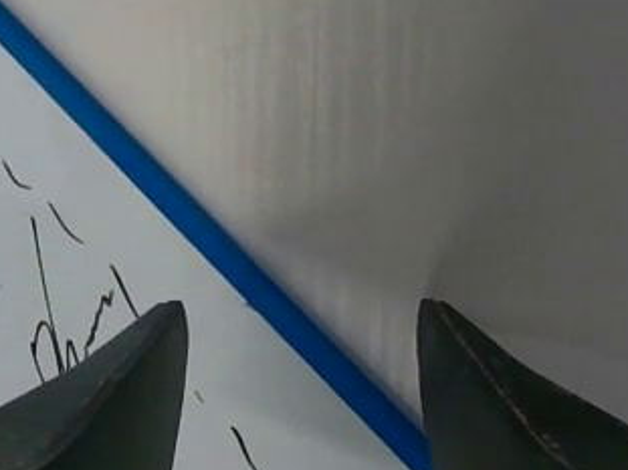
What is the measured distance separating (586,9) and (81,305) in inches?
5.60

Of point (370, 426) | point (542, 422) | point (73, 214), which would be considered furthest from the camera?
point (73, 214)

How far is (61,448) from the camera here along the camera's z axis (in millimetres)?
81

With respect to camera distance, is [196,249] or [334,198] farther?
[196,249]

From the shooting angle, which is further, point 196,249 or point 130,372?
point 196,249

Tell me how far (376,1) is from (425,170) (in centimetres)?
3.2

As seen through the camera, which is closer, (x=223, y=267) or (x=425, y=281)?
(x=425, y=281)

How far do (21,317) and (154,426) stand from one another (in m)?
0.117

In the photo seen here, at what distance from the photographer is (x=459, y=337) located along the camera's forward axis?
0.124 meters

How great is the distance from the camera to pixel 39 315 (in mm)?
216

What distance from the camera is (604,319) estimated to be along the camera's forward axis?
0.451 feet

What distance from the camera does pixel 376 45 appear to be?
0.145m

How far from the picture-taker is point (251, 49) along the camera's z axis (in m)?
0.158

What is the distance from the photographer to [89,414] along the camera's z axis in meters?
0.092

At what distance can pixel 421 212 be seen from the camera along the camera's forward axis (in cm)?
14.9

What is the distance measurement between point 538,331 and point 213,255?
0.238 ft

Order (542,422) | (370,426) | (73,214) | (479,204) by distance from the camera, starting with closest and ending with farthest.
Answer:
(542,422), (479,204), (370,426), (73,214)

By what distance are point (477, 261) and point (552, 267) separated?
0.045 feet

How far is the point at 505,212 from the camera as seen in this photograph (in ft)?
0.463

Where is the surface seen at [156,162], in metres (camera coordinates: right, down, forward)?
(-0.036, -0.016, 0.178)

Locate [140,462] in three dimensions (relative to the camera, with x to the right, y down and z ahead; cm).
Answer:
(-2.4, 3.2, 10.9)

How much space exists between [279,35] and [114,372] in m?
0.077

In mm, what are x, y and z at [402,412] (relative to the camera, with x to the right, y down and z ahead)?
(18, 37, 163)
